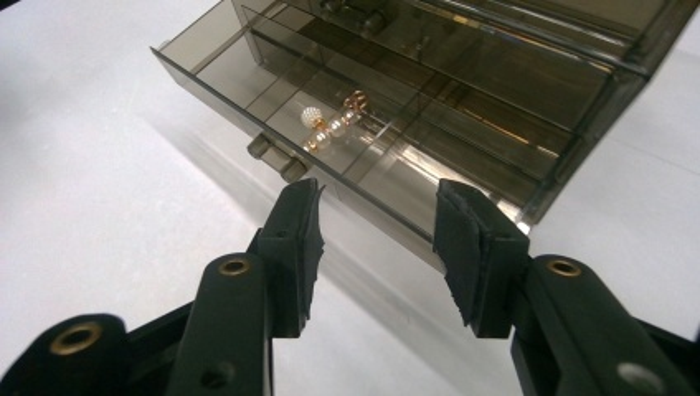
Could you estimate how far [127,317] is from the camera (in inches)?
7.66

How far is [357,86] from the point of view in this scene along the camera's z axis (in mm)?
214

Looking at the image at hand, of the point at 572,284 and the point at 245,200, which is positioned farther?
the point at 245,200

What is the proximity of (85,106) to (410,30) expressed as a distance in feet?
0.887

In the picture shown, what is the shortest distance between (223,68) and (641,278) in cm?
30.7

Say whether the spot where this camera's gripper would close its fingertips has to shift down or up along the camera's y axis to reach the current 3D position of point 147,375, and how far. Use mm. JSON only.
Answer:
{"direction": "down", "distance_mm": 21}

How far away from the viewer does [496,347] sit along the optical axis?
16.7 cm

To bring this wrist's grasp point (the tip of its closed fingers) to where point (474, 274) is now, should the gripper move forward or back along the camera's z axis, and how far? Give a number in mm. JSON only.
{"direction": "back", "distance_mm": 39}

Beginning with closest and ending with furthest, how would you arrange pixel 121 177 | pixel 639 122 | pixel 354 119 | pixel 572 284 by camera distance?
pixel 572 284 → pixel 354 119 → pixel 639 122 → pixel 121 177

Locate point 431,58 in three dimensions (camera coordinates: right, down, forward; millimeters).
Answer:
(37, -63, 161)

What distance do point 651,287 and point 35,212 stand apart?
0.363 m

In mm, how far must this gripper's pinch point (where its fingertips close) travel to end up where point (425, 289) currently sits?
88

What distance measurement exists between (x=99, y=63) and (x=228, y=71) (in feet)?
0.406

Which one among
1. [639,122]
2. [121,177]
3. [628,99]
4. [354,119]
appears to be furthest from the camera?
[121,177]

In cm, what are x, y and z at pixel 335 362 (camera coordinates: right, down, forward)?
(-0.6, 7.9, 17.2)

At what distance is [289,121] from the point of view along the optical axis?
0.253 m

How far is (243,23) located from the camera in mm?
249

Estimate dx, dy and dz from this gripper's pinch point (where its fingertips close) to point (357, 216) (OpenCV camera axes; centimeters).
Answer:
(-0.4, 0.5, 9.8)

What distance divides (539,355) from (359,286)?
12.9cm

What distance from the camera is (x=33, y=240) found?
0.743ft

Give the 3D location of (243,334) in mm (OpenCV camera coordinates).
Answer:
(-15, 19, 50)

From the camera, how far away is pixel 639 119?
0.223 meters

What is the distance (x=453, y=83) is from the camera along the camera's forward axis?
0.540 feet

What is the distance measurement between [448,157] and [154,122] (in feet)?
0.704

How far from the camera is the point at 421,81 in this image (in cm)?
17.8

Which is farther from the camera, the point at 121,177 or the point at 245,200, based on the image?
the point at 121,177
